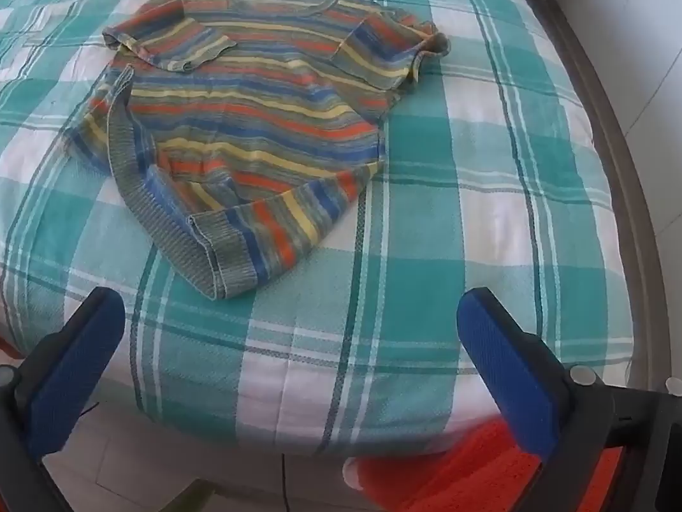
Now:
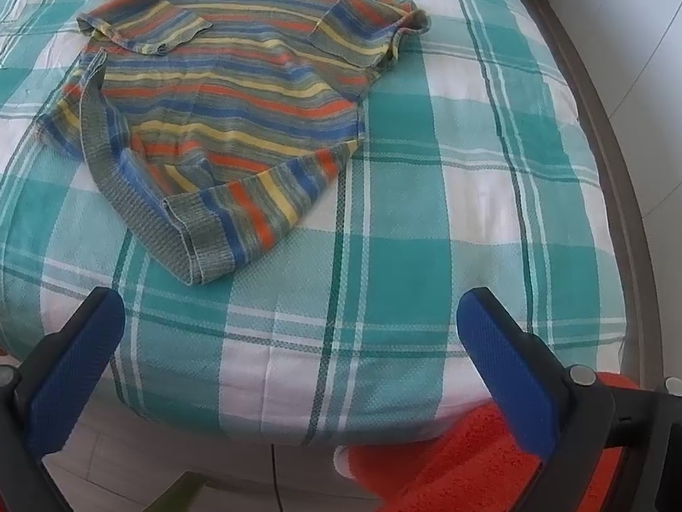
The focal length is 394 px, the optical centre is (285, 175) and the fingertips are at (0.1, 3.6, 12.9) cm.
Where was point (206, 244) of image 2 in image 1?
[230, 261]
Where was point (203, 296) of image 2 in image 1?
[225, 311]
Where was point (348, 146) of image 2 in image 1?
[369, 168]
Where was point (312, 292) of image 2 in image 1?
[330, 309]
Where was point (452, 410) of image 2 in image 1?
[460, 425]
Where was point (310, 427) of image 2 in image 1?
[323, 438]
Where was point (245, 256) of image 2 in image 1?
[267, 273]
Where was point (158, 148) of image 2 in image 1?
[184, 165]
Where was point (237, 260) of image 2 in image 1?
[259, 277]
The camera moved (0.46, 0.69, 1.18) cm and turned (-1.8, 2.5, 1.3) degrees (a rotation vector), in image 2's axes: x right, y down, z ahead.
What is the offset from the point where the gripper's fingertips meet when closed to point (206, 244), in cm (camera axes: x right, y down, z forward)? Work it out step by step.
Same point in image 1: (230, 261)
Lens distortion: small
Without the rotation = (230, 261) rotated by (1.8, -2.5, -1.3) degrees = (215, 250)
Parallax in x = 215 - 206 = 9 px, too small to triangulate
Estimated depth: about 29.4 cm
Right of the camera: about -6.0 cm
Down from the camera: about 5.3 cm
From the fingertips = (right, down, depth) - fingertips = (-6.0, 5.3, 29.4) - (0.1, 3.6, 12.9) = (-6.1, 1.7, 16.5) cm
If I closed now, would that point be between the fingertips? no
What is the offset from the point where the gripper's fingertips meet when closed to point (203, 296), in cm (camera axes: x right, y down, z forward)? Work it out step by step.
Same point in image 1: (225, 311)
Lens distortion: small
Without the rotation = (225, 311) rotated by (1.8, -2.5, -1.3) degrees = (211, 300)
Parallax in x = 211 - 203 = 8 px, too small to triangulate
Estimated depth: about 28.9 cm
Right of the camera: about -6.3 cm
Down from the camera: about 9.4 cm
From the fingertips = (right, down, depth) - fingertips = (-6.3, 9.4, 28.9) - (0.1, 3.6, 12.9) = (-6.4, 5.8, 16.0) cm
If I closed now, would that point be between the fingertips? no
